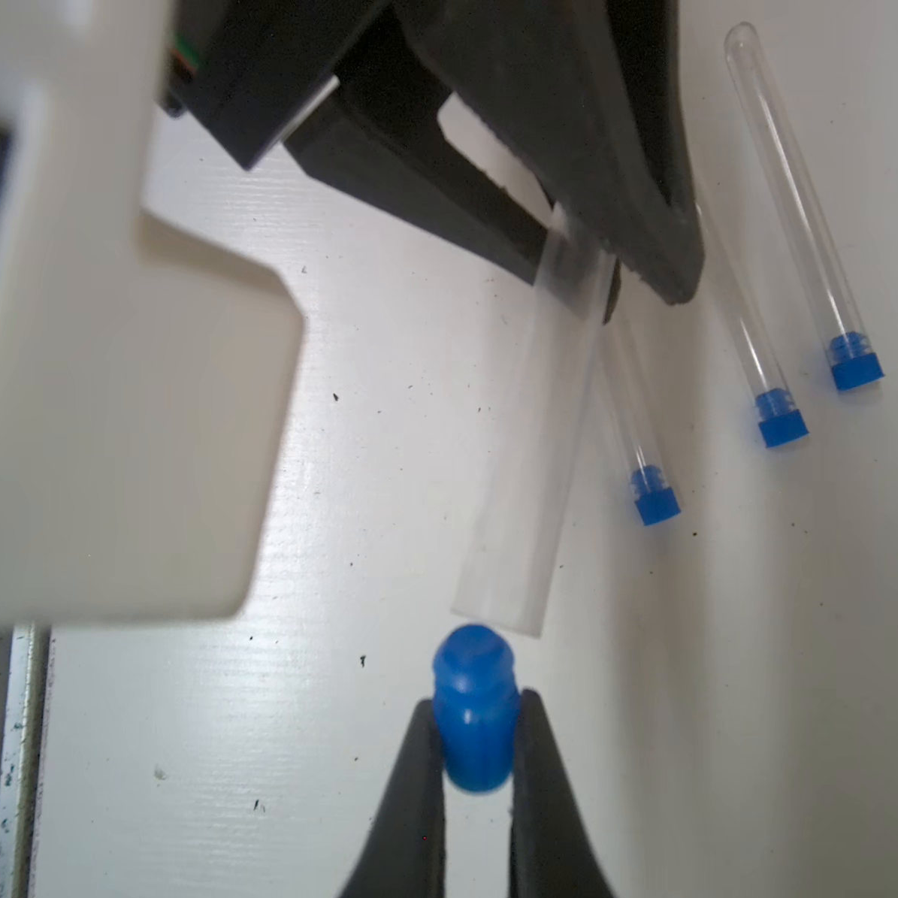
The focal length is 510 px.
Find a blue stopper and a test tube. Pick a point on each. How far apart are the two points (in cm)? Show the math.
Blue stopper: at (474, 699), depth ≈ 8.3 cm
Test tube: at (854, 364), depth ≈ 20.6 cm
Offset across the image ≈ 17.2 cm
Depth offset = 20.6 - 8.3 = 12.3 cm
Distance = √(offset across the image² + depth offset²) = √(17.2² + 12.3²) = 21.1 cm
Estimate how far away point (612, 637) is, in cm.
20.9
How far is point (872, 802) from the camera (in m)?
0.204
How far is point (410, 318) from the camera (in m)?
0.221
